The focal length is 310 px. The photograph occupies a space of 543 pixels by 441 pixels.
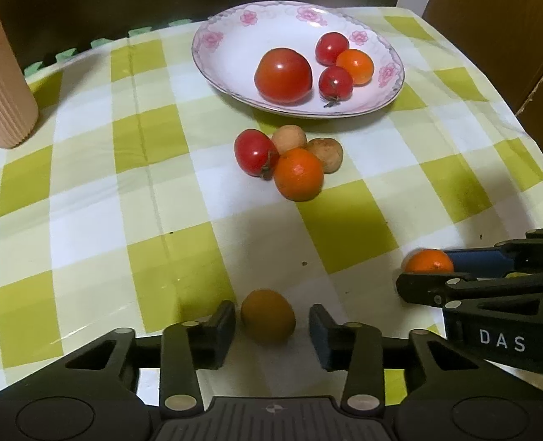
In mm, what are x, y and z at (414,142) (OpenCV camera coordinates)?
(124, -70, 243)

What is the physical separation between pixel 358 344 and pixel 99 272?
157mm

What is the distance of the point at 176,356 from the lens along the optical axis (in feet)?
0.260

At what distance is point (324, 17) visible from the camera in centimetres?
27.8

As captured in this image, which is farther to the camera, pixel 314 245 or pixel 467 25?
pixel 467 25

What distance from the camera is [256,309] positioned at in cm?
15.5

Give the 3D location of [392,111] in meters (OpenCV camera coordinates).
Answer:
(0.110, -0.101, 0.257)

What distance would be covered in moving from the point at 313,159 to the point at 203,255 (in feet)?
0.295

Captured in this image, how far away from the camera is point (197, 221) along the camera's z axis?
192mm

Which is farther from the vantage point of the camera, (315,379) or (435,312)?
(435,312)

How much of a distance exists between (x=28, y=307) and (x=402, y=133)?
318 millimetres

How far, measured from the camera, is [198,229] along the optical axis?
0.190 meters

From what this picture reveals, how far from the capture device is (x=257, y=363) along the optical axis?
0.157 metres

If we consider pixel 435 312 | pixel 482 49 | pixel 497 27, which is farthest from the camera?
pixel 482 49

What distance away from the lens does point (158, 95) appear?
0.789 ft

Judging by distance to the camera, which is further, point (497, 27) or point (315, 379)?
point (497, 27)

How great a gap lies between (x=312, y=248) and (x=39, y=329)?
18.4 centimetres

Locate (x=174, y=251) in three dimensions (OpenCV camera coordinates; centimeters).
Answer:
(-5.9, 1.8, 18.1)

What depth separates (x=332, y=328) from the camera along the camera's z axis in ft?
0.351

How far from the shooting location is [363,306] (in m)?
0.178

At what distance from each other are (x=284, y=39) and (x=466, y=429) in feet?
1.080

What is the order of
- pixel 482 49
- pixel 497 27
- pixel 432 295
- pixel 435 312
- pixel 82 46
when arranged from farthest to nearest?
1. pixel 482 49
2. pixel 497 27
3. pixel 82 46
4. pixel 435 312
5. pixel 432 295

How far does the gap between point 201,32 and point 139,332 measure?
0.811ft
